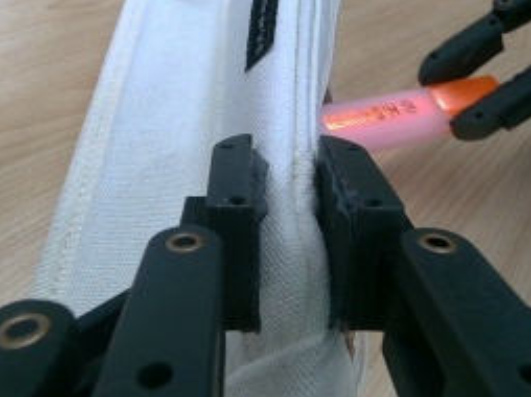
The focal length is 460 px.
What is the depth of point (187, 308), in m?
0.062
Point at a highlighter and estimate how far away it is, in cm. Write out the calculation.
Location: (383, 118)
Endpoints: (407, 89), (416, 139)
Apparent size = sqrt((416 - 407)**2 + (139 - 89)**2) = 51 px
Actual size ~ 2.3 cm
Depth = focal length * actual size / apparent size = 460 * 2.3 / 51 = 20.7 cm
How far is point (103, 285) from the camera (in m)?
0.164
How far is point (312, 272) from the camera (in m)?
0.094
